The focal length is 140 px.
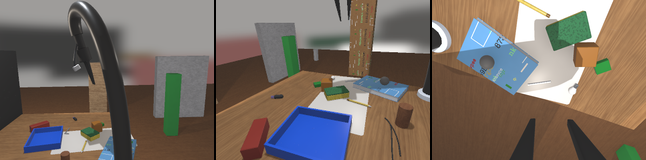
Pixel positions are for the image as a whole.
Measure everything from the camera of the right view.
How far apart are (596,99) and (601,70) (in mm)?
113

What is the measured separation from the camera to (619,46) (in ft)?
1.18

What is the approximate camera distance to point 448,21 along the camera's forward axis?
378mm

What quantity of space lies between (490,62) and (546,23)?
0.18m

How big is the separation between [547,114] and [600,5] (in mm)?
1163

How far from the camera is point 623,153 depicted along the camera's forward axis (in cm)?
139.3

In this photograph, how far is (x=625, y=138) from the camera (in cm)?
138.7

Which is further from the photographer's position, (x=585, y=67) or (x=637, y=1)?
(x=585, y=67)

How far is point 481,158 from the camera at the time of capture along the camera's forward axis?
6.131 ft

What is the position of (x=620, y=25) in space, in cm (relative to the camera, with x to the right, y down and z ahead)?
(20.2, -13.5, 33.5)

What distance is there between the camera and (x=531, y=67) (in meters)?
0.39

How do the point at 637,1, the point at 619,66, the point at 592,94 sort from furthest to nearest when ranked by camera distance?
the point at 592,94
the point at 619,66
the point at 637,1

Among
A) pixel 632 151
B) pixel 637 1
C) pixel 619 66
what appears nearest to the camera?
pixel 637 1

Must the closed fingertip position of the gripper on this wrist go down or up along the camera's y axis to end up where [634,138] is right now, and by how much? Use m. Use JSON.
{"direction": "down", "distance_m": 0.568}

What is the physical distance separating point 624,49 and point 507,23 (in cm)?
32.1

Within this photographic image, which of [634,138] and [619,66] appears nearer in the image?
[619,66]

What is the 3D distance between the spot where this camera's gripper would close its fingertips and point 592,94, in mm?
372

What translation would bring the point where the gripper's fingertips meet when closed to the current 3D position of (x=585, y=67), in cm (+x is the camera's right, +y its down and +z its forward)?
(12.7, -6.9, 29.3)

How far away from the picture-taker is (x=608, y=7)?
1.046ft

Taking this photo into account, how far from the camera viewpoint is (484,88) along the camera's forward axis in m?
1.28

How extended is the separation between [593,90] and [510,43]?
11.55 inches

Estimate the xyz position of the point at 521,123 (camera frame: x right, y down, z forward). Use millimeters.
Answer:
(-185, 470, 1454)

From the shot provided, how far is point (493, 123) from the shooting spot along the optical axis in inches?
59.25

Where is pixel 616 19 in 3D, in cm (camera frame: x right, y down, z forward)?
(19.0, -14.7, 33.0)

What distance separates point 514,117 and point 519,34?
1186 millimetres

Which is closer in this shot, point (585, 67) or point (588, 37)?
point (588, 37)
